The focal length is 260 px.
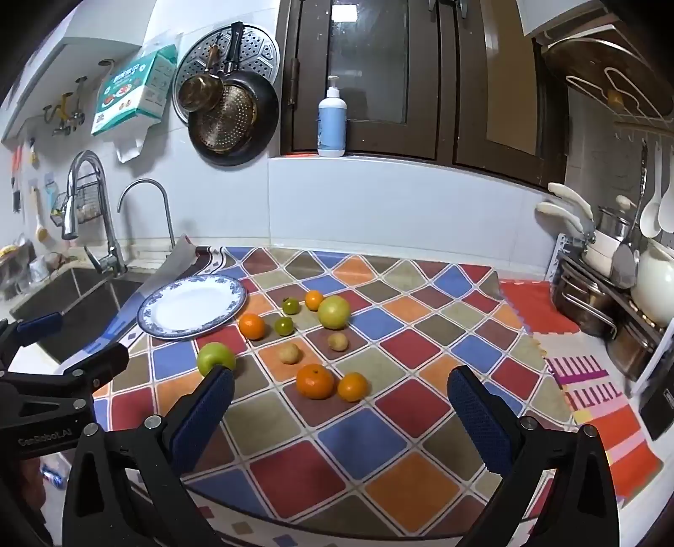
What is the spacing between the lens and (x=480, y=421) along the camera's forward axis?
0.239 feet

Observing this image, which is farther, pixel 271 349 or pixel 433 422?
pixel 271 349

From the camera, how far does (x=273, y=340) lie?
1.201 feet

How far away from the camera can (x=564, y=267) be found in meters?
0.44

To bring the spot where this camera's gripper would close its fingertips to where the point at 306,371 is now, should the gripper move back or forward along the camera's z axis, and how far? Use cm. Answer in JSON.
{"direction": "forward", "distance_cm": 14.8}

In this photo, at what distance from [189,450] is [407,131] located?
0.63 m

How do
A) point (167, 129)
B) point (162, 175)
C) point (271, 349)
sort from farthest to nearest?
point (162, 175)
point (167, 129)
point (271, 349)

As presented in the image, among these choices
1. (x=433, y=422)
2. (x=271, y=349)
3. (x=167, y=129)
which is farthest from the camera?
(x=167, y=129)

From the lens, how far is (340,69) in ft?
1.46

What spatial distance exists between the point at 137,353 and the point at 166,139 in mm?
531

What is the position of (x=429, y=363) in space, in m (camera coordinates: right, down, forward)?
(0.124, 0.102, 0.336)

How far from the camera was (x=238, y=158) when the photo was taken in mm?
479

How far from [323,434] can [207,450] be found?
124 millimetres

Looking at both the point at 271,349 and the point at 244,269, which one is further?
the point at 244,269

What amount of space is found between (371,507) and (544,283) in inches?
25.38

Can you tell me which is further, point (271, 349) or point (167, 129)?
point (167, 129)

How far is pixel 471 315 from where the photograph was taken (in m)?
0.44

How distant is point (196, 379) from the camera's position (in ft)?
0.93

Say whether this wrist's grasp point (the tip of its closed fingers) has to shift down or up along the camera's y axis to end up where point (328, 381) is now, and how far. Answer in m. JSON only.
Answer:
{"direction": "down", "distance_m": 0.065}

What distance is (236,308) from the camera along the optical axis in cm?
41.2

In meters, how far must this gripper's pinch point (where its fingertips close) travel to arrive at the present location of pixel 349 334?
0.26

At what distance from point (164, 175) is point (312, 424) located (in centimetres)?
67.9

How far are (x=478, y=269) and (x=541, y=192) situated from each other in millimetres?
273

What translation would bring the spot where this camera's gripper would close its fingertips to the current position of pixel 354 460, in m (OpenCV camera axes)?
(0.012, 0.129, 0.084)

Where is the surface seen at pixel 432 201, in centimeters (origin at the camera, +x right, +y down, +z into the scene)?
(19.5, -18.8, 50.7)

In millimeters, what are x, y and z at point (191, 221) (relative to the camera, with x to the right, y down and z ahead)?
(-390, -179, 580)

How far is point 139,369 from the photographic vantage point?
0.909 feet
